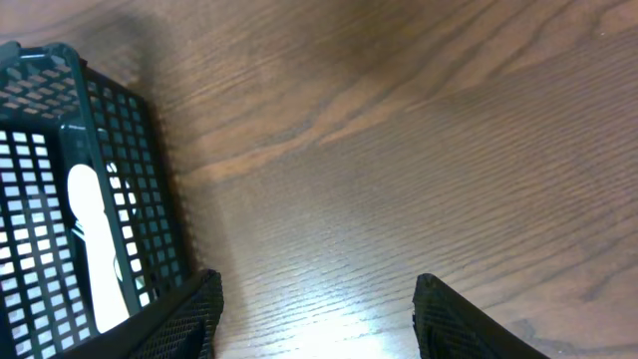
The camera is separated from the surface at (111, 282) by 29.4 centimeters.
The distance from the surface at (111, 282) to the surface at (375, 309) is 23.9 centimeters.
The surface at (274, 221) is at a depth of 28.0 centimeters.
